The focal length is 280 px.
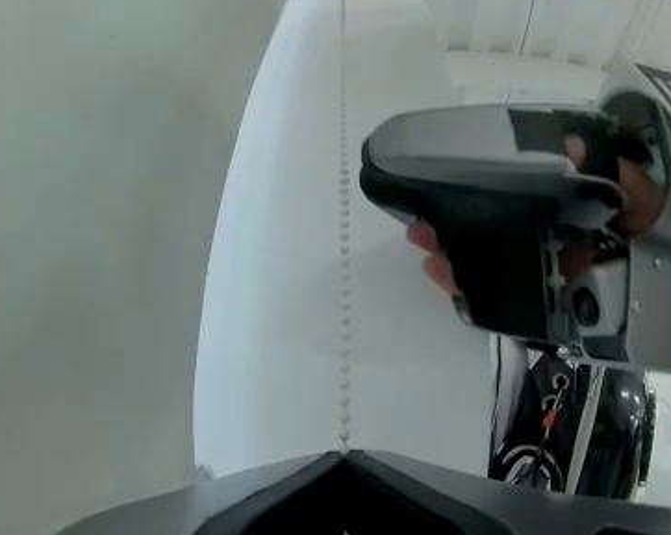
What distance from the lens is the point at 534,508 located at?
4.2 centimetres

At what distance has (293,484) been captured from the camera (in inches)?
2.59

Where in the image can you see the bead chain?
(343, 267)

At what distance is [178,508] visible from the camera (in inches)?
1.94

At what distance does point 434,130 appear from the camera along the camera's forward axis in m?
0.09

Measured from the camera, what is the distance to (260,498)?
0.184 feet

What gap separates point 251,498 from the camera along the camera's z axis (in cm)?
5.6

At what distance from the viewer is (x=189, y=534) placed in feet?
0.13

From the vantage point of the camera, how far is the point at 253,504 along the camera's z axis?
0.174 feet

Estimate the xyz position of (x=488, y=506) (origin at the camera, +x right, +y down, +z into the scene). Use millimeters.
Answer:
(37, 56, 47)
